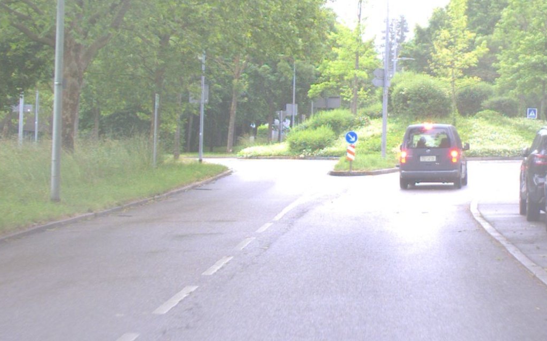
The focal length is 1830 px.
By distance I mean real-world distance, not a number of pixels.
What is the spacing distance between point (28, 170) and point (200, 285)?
23.4 m

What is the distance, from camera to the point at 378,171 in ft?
200

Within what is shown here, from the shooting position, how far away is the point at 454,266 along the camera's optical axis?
20381 millimetres

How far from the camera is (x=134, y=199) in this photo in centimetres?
3787

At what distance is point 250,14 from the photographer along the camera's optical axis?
5425cm

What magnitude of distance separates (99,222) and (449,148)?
71.1 feet

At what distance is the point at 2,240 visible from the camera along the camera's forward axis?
25.1m

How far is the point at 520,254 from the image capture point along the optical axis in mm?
22199

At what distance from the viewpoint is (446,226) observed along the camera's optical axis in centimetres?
2868

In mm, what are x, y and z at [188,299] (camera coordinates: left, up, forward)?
(786, -1183, 16873)

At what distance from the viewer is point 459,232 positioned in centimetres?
2712

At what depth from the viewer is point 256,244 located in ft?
81.1

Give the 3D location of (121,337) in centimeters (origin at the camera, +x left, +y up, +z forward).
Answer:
(112, -123, 1362)

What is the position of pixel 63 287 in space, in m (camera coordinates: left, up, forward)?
(2.05, -1.14, 17.96)
